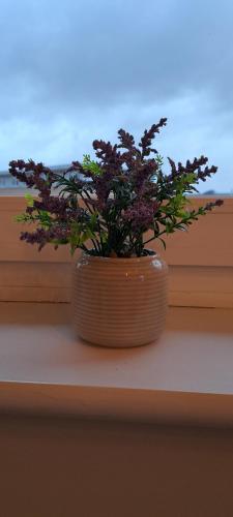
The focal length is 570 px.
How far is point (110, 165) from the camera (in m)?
0.672
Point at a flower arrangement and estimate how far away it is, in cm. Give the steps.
Position in the image: (111, 199)
Opposite edges: (18, 217), (214, 172)
Apparent size = sqrt((214 - 18)^2 + (217 - 172)^2) = 201 px
Physical size ≈ 24.5 cm
Depth = focal length * physical size / apparent size = 570 * 24.5 / 201 = 69.5 cm
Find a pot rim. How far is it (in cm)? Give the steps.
Position in the image: (122, 259)
Opposite edges: (83, 256), (158, 257)
Apparent size = sqrt((158 - 83)^2 + (257 - 256)^2) = 75 px
Physical size ≈ 9.2 cm
Depth = focal length * physical size / apparent size = 570 * 9.2 / 75 = 69.9 cm
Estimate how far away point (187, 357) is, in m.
0.706
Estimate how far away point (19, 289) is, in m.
0.908
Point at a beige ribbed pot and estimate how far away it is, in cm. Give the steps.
Position in the image: (119, 300)
Opposite edges: (73, 309), (167, 290)
Apparent size = sqrt((167 - 73)^2 + (309 - 290)^2) = 96 px
Physical size ≈ 11.7 cm
Depth = focal length * physical size / apparent size = 570 * 11.7 / 96 = 69.5 cm
